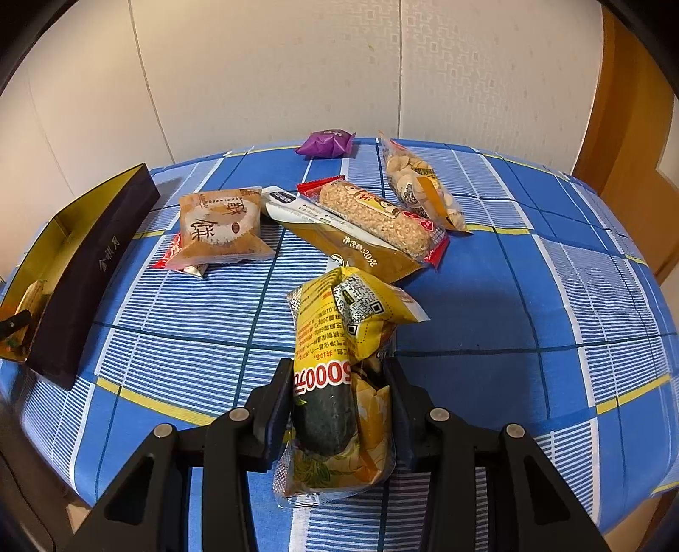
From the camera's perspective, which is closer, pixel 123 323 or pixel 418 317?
pixel 418 317

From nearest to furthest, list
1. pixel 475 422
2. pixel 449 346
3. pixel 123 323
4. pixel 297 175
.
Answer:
pixel 475 422
pixel 449 346
pixel 123 323
pixel 297 175

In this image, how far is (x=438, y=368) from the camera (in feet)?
0.431

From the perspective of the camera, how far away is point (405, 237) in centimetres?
16.3

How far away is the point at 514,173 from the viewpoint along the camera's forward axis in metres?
0.258

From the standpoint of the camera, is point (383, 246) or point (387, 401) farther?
point (383, 246)

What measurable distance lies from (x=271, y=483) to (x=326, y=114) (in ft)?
1.401

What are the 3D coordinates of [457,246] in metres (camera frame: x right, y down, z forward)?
(0.091, -0.039, 0.183)

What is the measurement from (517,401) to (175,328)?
0.221m

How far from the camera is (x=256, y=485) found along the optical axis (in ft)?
0.326

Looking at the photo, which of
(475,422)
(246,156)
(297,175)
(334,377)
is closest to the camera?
(334,377)

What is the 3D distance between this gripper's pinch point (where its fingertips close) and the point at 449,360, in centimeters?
6.0

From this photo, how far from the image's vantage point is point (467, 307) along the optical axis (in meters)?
0.152

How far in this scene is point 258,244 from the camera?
0.564ft

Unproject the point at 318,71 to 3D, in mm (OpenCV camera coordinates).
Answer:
(-29, -318, 268)

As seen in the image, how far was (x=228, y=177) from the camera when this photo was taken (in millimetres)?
275

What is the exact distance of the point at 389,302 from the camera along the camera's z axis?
0.109 m

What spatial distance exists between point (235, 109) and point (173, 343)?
366 mm

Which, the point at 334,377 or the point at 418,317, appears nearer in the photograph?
the point at 334,377

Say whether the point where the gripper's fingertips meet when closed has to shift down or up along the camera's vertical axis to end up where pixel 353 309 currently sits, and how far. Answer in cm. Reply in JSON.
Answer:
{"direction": "up", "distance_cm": 3.1}

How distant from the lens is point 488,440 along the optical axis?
2.54 inches

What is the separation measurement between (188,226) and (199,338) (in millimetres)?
79

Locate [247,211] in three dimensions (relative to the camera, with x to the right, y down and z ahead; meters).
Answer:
(-0.069, -0.064, 0.181)

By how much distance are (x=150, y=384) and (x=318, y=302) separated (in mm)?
128

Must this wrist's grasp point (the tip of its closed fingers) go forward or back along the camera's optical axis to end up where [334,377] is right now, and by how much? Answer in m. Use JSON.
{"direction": "back", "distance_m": 0.039}

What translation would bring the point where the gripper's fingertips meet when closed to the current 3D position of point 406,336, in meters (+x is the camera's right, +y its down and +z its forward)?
(0.037, -0.014, 0.015)

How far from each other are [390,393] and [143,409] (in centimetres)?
15.1
